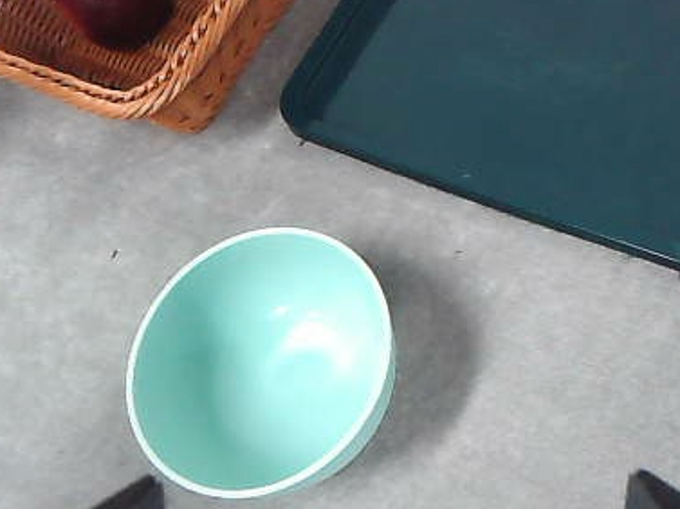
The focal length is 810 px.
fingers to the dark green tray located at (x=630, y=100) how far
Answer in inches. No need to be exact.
13in
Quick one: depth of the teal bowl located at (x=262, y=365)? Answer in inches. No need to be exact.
16in
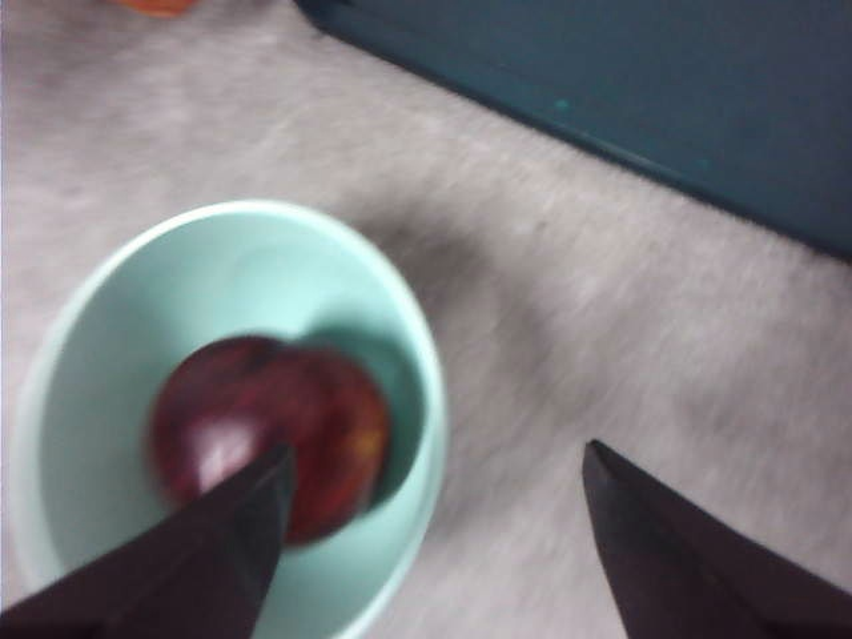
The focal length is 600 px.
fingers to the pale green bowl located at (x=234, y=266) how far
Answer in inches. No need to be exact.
4in
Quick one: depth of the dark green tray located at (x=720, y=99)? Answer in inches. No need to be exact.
7in
